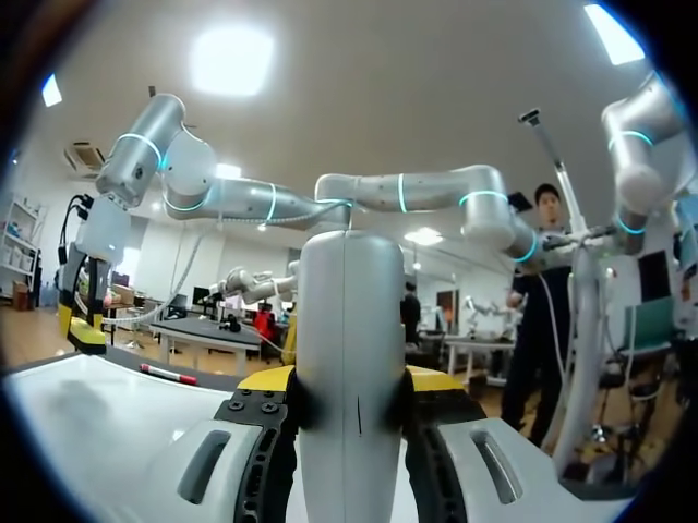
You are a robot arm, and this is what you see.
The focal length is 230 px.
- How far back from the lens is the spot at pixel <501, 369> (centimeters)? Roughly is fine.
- 263 cm
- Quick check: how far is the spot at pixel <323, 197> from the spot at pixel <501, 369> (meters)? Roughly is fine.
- 3.43 m
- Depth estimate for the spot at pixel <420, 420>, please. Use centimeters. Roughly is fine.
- 6 cm
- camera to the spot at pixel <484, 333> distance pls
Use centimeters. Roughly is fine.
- 320 cm
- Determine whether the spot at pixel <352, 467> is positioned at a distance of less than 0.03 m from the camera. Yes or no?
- no
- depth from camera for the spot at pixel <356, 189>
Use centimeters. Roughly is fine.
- 55 cm
